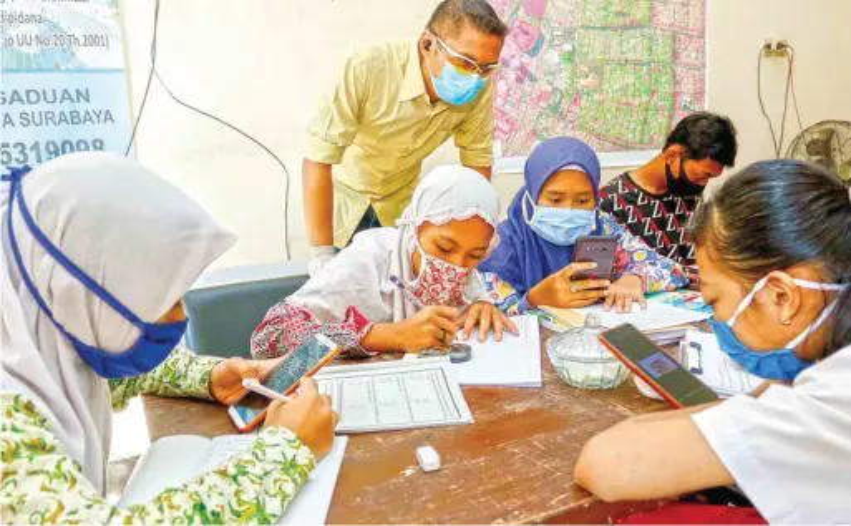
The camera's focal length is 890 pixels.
For the blue surgical mask located at [777, 357], the width is 0.17 metres.
The object referred to as the white smartphone located at [284, 380] is roughly 0.17 metres long.
The maximum extent of the smartphone located at [656, 367] is roughly 0.16 metres.
